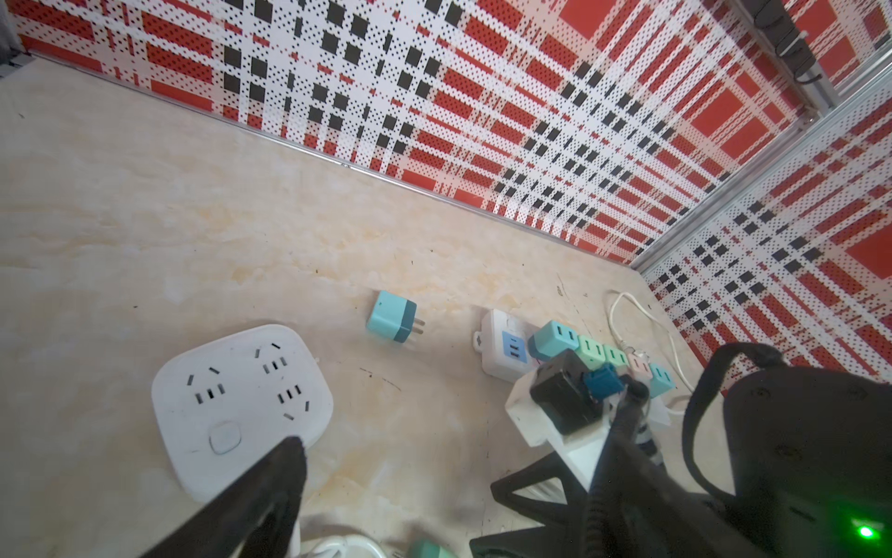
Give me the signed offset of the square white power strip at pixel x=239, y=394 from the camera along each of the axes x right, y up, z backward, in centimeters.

[-15.1, -7.8, -22.1]

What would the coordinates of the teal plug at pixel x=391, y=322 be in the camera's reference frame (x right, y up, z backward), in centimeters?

[-6.4, -4.6, -32.9]

